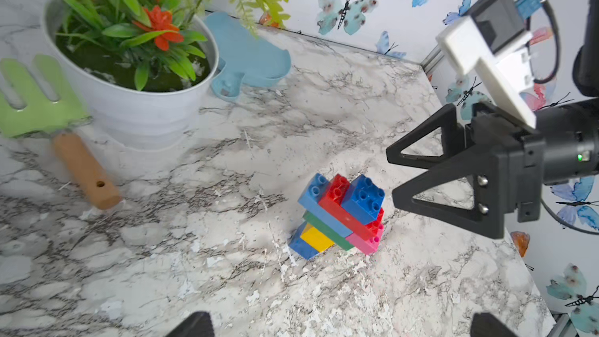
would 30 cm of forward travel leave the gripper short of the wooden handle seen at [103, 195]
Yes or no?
No

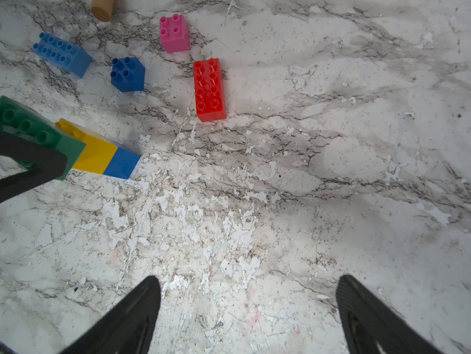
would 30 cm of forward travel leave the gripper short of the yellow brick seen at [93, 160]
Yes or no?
No

